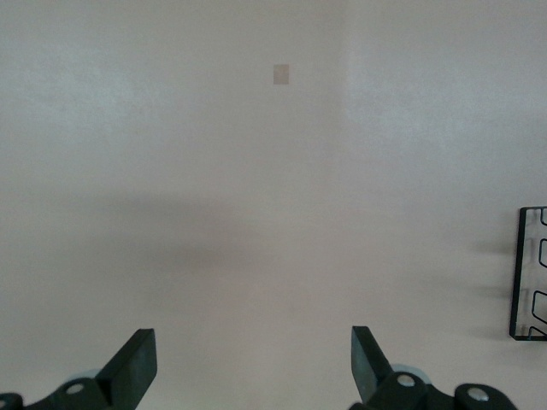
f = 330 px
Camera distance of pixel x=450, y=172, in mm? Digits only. 523
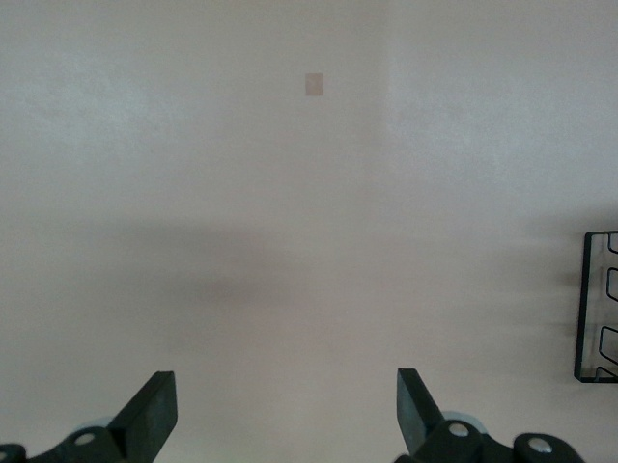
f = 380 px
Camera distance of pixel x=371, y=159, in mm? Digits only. 527
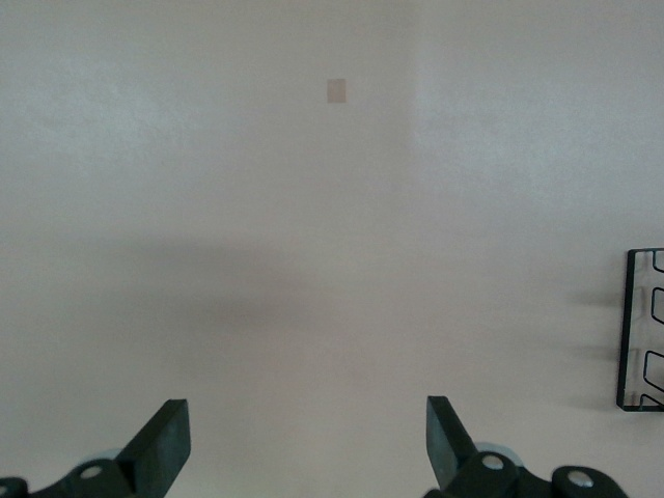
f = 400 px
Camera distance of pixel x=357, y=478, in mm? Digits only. 601
